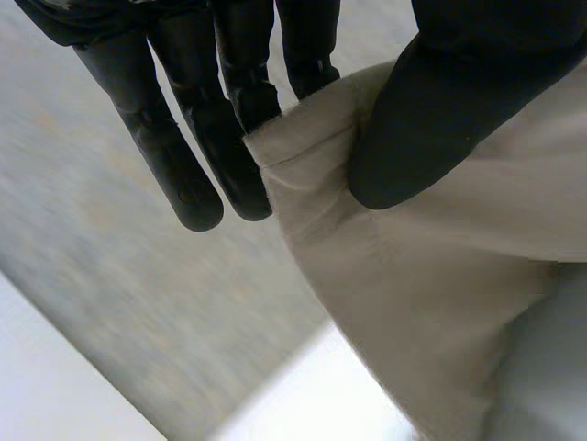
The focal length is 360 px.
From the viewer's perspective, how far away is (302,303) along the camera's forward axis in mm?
628

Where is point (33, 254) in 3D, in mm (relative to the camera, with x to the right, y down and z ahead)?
(-434, 51, 594)

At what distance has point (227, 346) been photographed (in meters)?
0.617

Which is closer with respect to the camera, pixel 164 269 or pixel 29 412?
pixel 29 412

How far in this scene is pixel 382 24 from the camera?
25.41 inches

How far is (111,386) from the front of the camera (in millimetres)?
596

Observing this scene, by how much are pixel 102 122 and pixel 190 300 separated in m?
0.336

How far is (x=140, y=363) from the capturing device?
1.988 ft

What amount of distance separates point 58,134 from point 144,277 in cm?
28.0

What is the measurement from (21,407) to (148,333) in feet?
0.618

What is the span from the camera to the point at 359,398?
1.516ft

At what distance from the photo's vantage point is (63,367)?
0.548m

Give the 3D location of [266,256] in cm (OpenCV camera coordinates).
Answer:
(-4.8, 5.7, 62.4)

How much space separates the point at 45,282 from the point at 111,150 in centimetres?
24.6

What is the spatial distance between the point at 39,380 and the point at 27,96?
45.1 centimetres

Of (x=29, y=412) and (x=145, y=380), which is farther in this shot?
(x=145, y=380)

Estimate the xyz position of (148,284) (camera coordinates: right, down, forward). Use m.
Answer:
(-0.248, 0.103, 0.608)

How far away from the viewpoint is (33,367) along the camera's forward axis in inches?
20.29

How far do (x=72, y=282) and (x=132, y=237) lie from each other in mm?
123

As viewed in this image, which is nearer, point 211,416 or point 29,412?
point 29,412

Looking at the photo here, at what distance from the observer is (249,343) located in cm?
62.0
